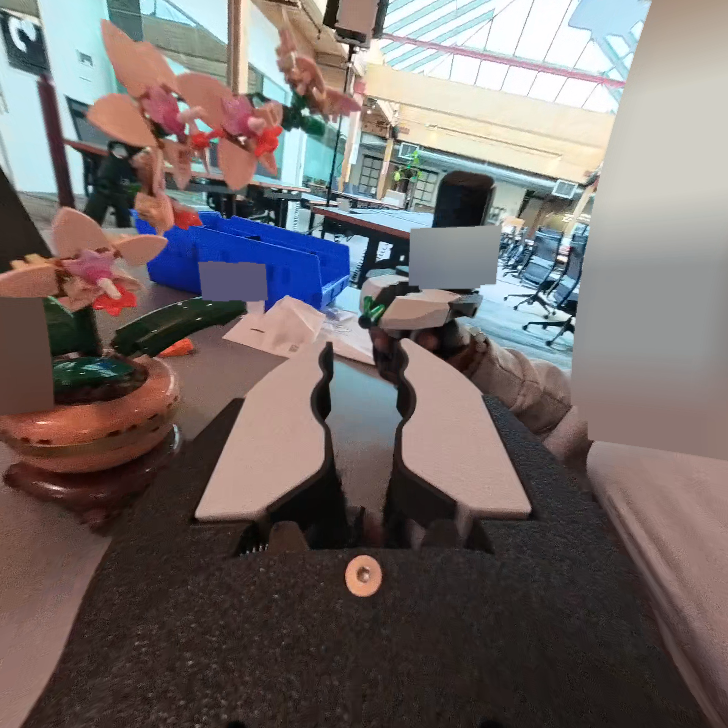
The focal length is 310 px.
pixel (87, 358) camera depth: 14.3 cm
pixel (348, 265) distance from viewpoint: 61.3 cm
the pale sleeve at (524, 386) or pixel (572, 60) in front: the pale sleeve at (524, 386)
